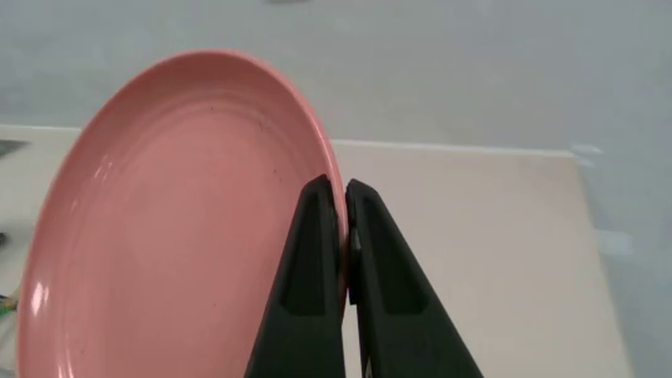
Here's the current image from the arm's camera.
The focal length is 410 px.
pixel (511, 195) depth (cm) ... 59.7
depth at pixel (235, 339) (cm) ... 14.1
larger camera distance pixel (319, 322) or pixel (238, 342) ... pixel (238, 342)
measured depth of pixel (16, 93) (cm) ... 106.9
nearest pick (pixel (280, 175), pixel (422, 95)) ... pixel (280, 175)
